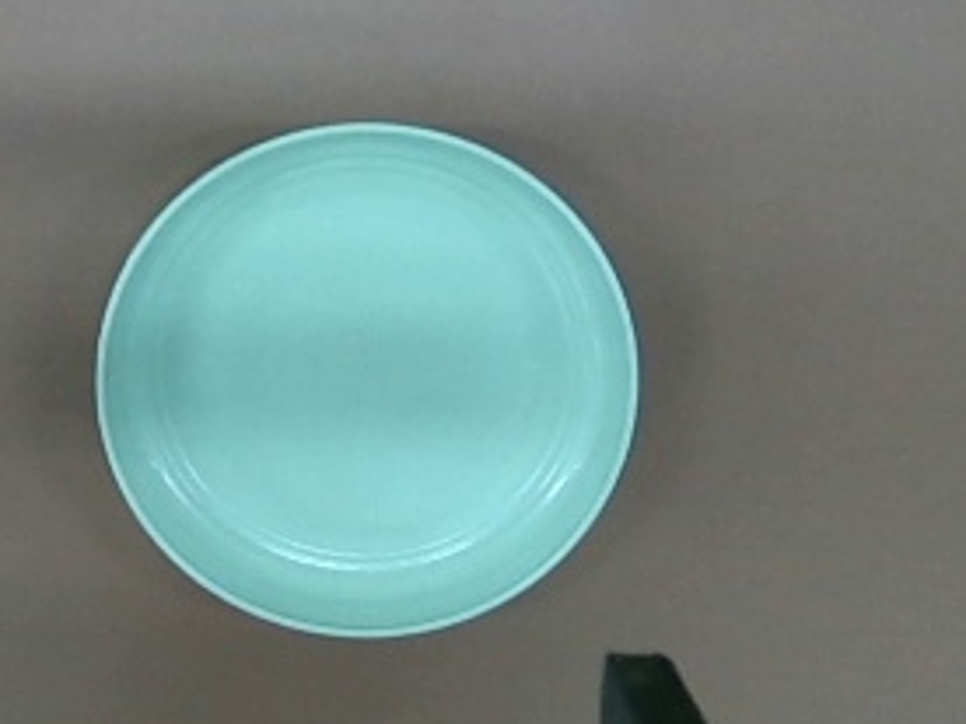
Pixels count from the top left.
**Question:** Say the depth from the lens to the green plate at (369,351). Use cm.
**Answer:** 52.0

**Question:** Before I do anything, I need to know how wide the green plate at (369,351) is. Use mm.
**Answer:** 199

